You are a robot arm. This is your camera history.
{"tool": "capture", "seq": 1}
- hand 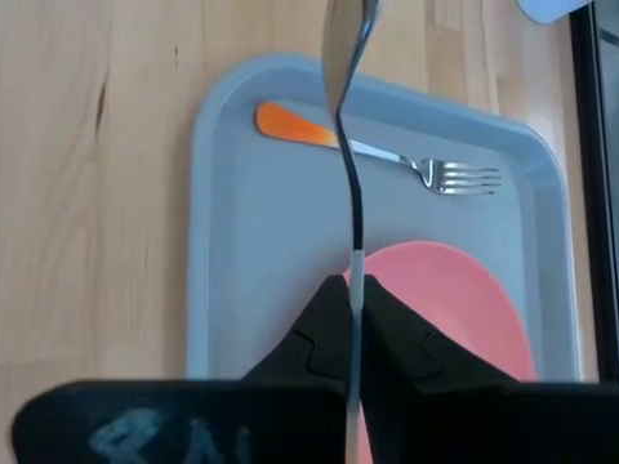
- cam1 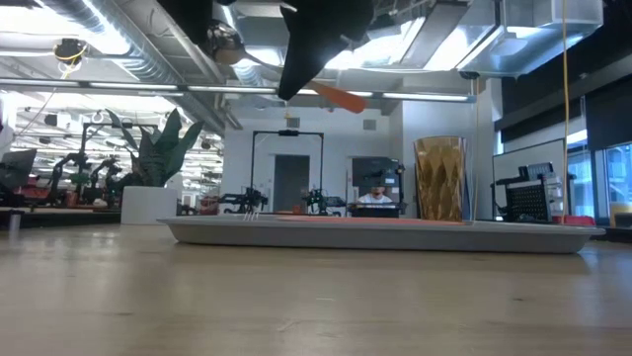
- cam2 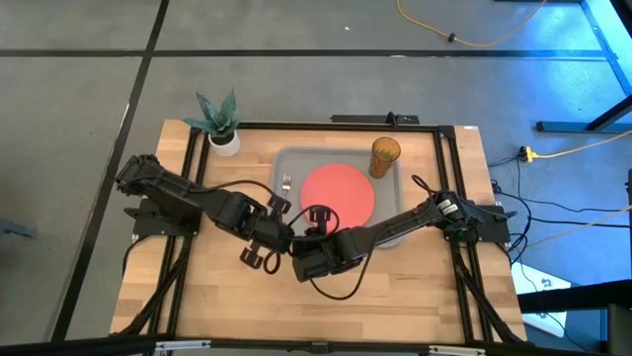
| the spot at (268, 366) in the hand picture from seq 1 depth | 0.062 m |
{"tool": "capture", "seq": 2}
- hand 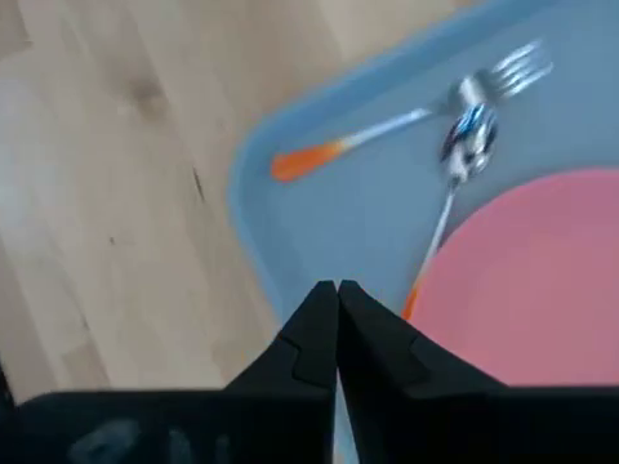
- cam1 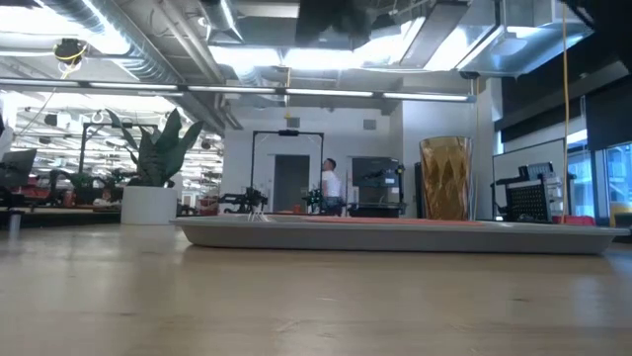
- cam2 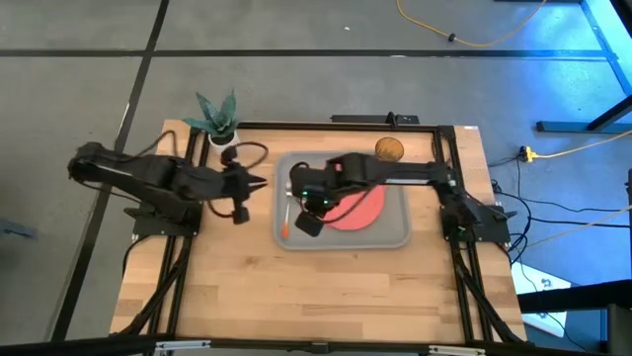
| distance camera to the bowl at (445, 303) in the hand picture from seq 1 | 0.312 m |
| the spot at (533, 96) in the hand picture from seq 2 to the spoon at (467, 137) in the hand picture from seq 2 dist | 0.054 m |
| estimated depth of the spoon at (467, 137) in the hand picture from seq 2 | 0.311 m |
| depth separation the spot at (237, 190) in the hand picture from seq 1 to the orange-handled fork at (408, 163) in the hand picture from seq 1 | 0.072 m |
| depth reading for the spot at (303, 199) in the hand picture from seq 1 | 0.263 m |
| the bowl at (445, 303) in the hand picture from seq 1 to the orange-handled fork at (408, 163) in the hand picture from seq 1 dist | 0.108 m |
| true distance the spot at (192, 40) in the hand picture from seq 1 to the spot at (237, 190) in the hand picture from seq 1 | 0.088 m |
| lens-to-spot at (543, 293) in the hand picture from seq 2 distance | 0.298 m |
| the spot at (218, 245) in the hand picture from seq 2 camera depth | 0.339 m |
